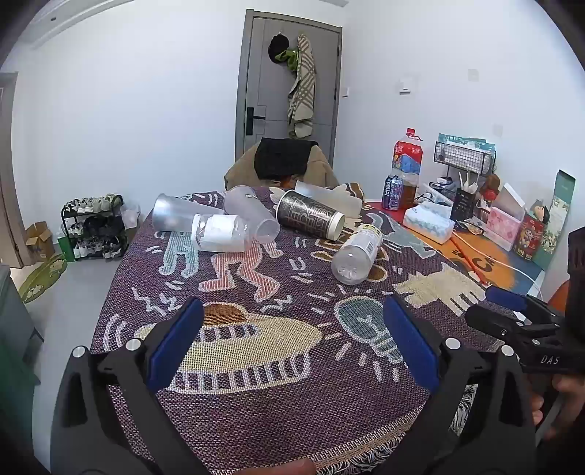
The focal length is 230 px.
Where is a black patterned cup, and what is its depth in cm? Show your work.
Pixel: (309, 219)
Edges: (303, 232), (317, 201)
Size in pixels = sqrt((317 - 303)^2 + (232 - 201)^2) = 34 px
Real size: about 7.3 cm
Distance from the camera = focal length * real size / size in pixels = 230 * 7.3 / 34 = 49.4 cm
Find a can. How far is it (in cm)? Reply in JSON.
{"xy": [392, 191], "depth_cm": 69.4}
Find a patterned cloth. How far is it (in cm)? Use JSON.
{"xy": [292, 364], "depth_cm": 22.0}
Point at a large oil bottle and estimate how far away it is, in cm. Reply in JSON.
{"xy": [407, 160], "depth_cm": 68.2}
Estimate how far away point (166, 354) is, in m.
0.066
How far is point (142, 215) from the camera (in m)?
1.678
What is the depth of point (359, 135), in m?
1.599
